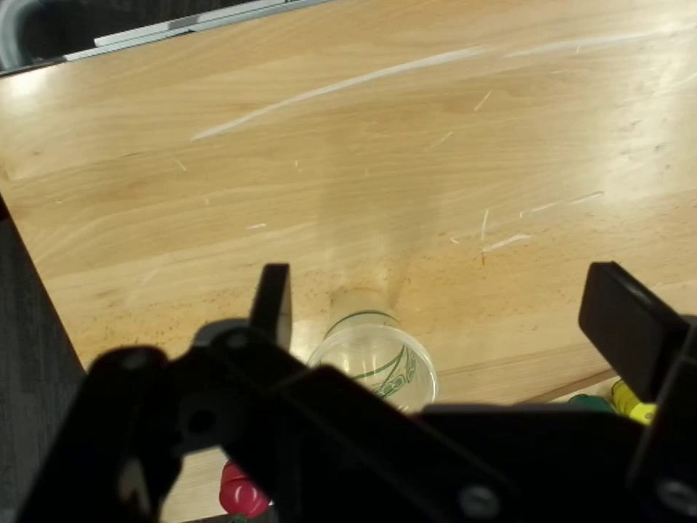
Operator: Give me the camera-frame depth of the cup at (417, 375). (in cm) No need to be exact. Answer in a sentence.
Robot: The cup at (417, 375) appears at a camera distance of 40 cm.
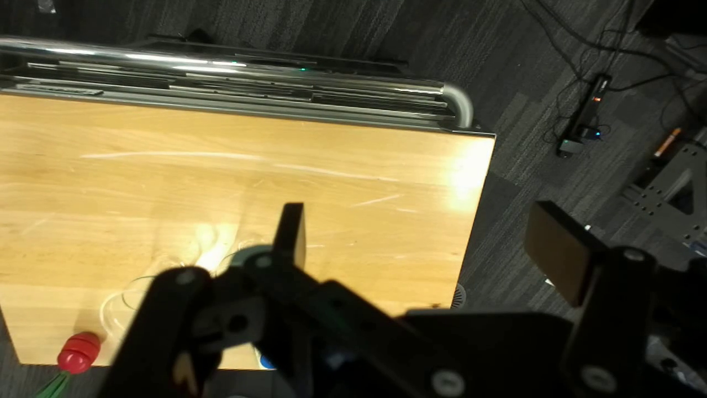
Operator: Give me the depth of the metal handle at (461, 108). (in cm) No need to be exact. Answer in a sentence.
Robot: The metal handle at (461, 108) appears at a camera distance of 56 cm.
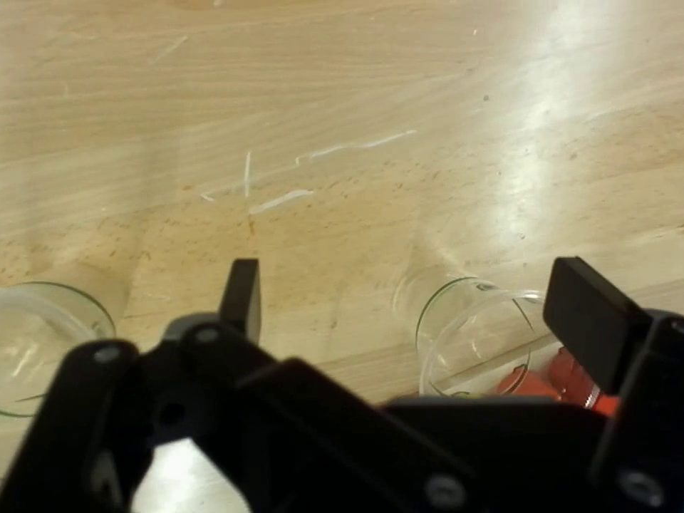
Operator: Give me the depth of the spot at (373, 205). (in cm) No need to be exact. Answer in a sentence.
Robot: The spot at (373, 205) appears at a camera distance of 34 cm.
